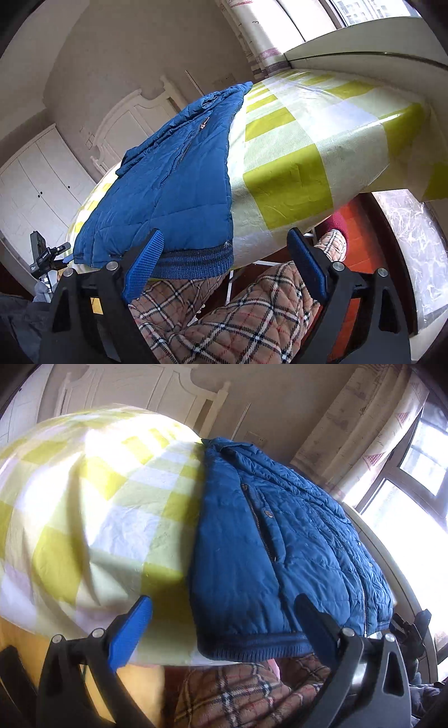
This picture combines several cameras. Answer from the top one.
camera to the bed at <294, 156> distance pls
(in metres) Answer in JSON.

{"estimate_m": 0.108}

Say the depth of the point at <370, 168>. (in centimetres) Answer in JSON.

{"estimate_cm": 8.7}

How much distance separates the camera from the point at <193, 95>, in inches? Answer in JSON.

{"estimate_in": 49.9}

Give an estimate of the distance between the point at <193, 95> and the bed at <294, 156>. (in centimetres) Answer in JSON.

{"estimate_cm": 139.9}

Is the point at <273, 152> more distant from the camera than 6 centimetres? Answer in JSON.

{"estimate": true}

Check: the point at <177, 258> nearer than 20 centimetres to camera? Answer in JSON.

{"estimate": true}

